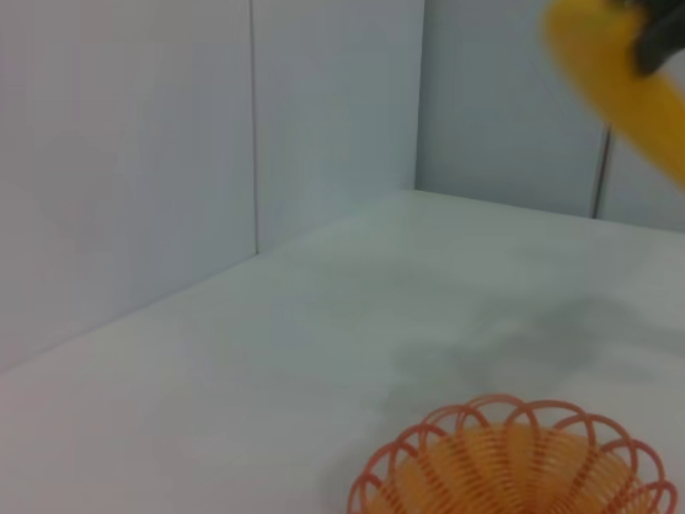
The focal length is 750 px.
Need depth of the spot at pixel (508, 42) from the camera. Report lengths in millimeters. 960 millimeters
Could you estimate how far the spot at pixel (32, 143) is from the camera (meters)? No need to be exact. 0.52 meters
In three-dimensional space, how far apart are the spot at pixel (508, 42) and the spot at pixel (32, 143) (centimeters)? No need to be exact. 64 centimeters
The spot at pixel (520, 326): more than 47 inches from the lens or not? no
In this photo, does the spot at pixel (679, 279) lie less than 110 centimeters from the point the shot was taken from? yes
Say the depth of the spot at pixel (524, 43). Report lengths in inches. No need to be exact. 37 inches
